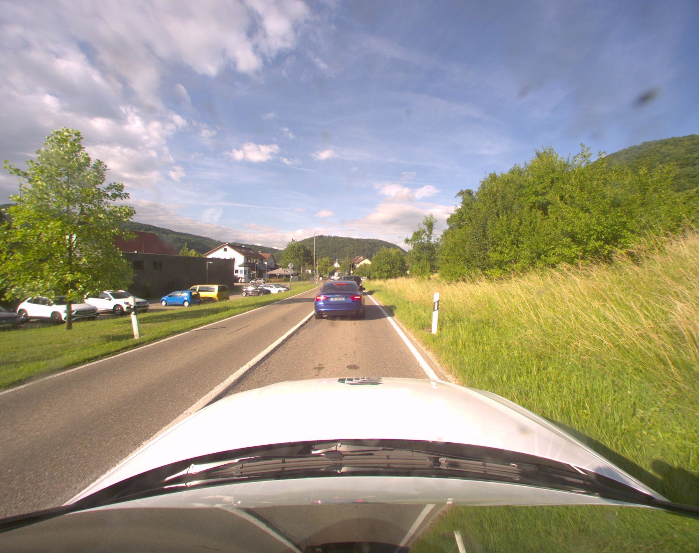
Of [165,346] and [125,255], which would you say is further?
[125,255]

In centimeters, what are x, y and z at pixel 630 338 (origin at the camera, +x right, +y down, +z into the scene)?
(382, 83, 356)

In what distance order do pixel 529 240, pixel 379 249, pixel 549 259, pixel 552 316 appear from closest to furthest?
pixel 552 316, pixel 549 259, pixel 529 240, pixel 379 249

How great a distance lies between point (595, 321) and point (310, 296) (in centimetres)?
1751

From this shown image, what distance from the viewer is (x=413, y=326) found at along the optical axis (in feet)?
24.0

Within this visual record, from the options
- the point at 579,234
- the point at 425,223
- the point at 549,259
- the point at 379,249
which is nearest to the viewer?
the point at 579,234

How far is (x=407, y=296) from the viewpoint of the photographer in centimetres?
1591

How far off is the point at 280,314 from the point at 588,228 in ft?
34.3

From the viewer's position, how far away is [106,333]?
919 centimetres

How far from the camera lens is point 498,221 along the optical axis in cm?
1148

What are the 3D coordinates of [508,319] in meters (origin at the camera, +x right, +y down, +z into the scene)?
(3.76, 1.00, 6.28)

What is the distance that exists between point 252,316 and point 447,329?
7.47 m

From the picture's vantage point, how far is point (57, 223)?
9.72 meters

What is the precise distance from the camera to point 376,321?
9.04 metres

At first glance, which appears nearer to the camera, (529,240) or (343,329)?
(343,329)

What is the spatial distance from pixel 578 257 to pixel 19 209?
66.0ft

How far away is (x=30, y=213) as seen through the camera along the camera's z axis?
10.7 meters

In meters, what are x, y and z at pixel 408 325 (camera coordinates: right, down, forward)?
(1.73, 1.40, 7.81)

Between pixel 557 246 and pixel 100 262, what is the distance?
17330mm

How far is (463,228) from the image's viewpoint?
60.3 ft

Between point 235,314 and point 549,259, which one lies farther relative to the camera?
point 235,314

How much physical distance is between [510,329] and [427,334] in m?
1.81

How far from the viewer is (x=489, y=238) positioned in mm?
13502
